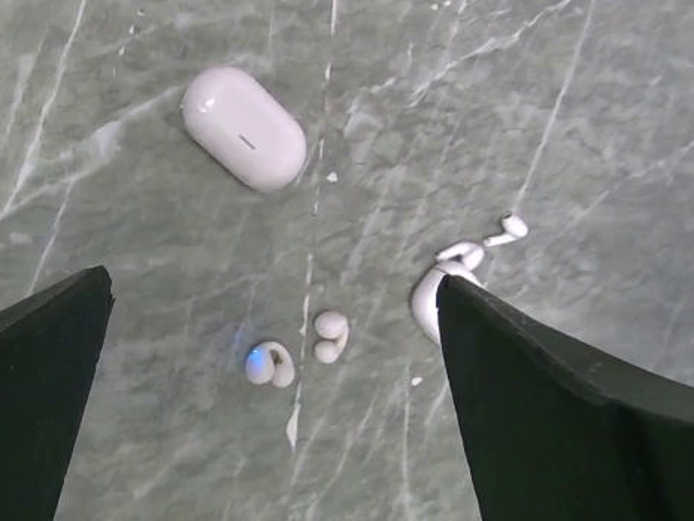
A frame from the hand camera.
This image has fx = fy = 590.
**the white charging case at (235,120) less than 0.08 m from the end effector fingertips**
no

